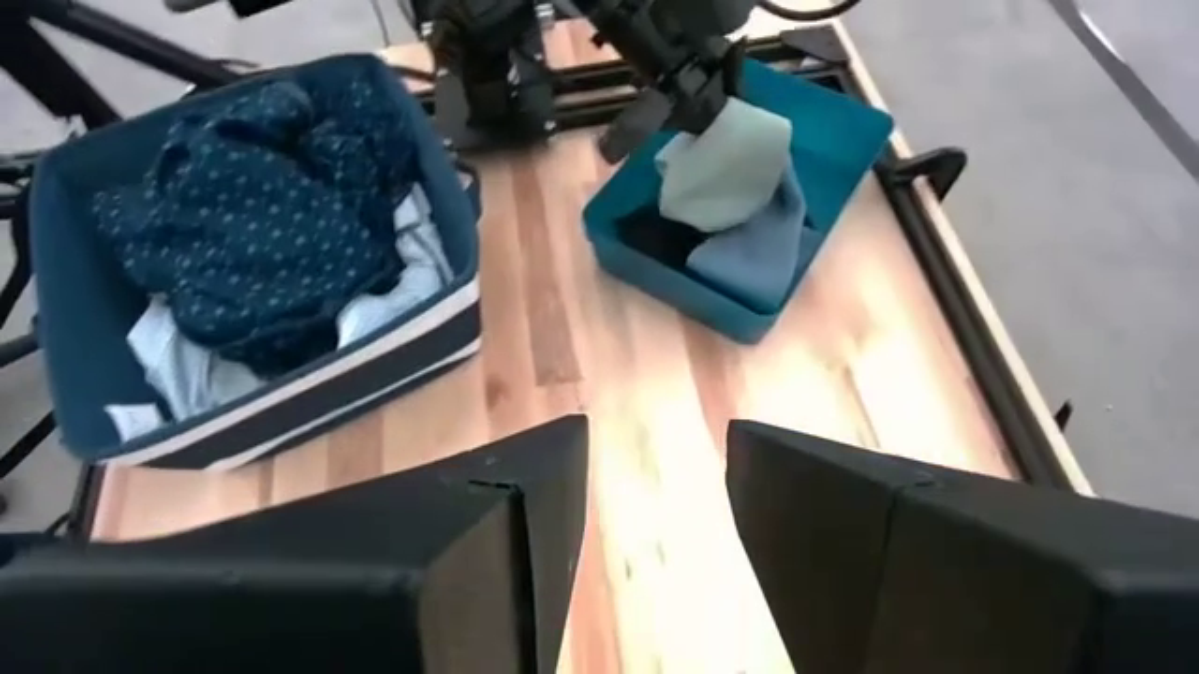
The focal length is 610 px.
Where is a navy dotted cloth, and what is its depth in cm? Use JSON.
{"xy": [251, 231], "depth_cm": 39.7}
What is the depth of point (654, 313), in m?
0.545
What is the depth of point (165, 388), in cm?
46.3
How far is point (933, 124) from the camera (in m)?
1.805
